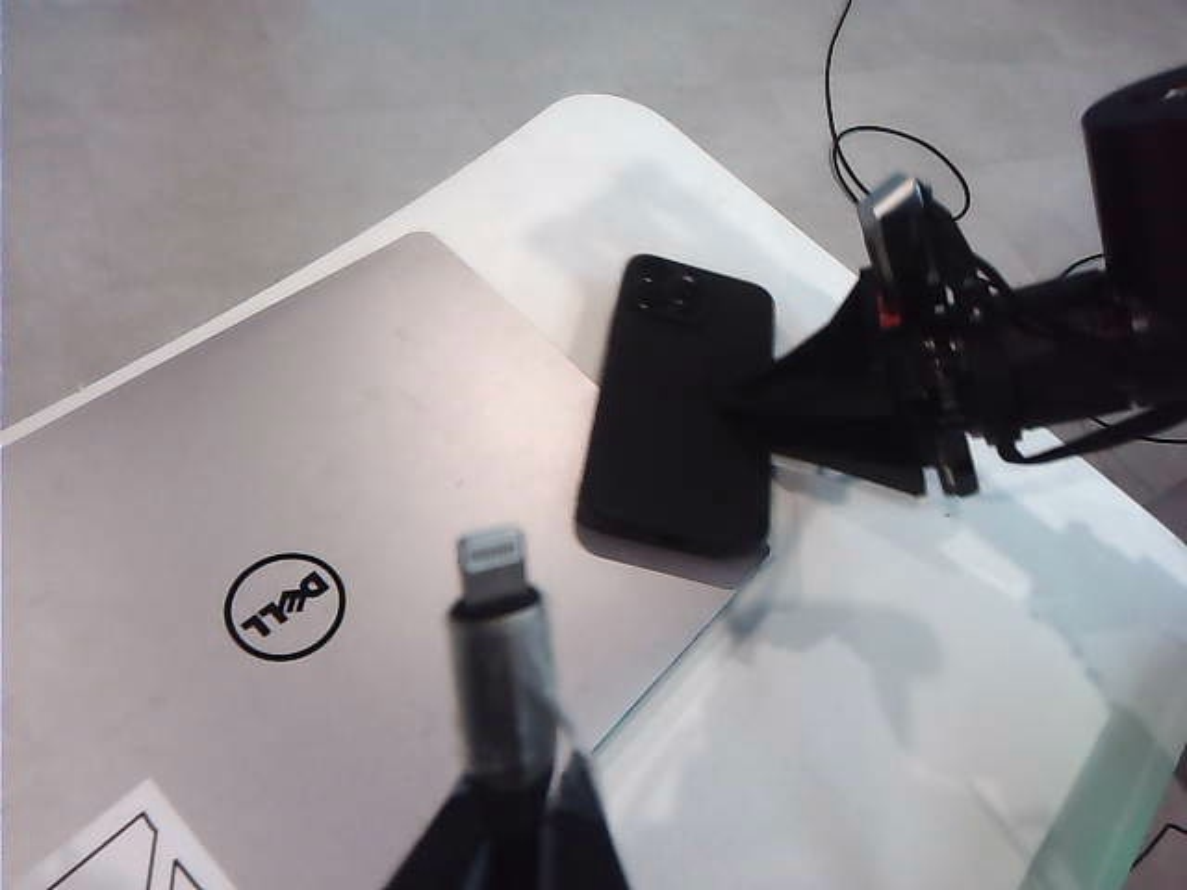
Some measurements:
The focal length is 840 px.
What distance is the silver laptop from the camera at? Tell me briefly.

Seen from the camera, the silver laptop lies at a depth of 0.301 m.

